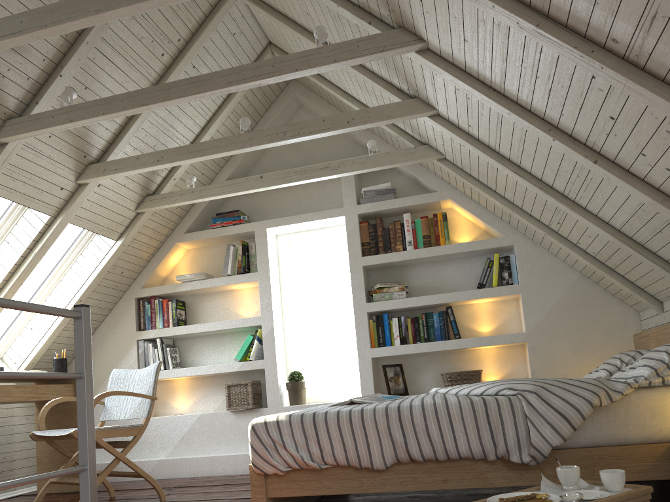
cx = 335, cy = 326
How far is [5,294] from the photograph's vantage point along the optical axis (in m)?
3.49

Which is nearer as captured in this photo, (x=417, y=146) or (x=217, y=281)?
(x=417, y=146)

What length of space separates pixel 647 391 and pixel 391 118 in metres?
1.80

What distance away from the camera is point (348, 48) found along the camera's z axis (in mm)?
2383

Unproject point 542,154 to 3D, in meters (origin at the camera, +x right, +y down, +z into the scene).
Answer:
(0.90, -0.75, 2.51)

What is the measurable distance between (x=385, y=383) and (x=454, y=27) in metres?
2.34

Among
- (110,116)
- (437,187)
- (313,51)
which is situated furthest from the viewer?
(437,187)

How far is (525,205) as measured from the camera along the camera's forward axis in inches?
129

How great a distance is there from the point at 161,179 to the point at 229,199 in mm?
735

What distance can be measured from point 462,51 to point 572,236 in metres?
1.43

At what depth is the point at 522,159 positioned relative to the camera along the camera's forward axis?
2.70 m

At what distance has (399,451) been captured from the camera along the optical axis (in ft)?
6.72

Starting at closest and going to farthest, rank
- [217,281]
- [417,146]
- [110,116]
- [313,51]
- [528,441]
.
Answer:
[528,441]
[313,51]
[110,116]
[417,146]
[217,281]

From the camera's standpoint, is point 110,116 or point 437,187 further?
point 437,187

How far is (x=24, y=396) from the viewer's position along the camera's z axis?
11.7 ft

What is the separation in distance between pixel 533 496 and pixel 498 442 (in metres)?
0.45

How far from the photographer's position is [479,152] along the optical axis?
2890 mm

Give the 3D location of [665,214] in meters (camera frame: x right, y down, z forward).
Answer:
(1.22, -0.41, 2.13)

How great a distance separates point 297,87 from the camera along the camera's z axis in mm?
4329

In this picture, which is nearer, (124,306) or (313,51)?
(313,51)

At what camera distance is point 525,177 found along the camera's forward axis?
9.18ft

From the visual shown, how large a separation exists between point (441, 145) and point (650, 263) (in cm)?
132

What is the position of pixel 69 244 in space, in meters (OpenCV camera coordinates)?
(-1.87, -0.58, 4.06)
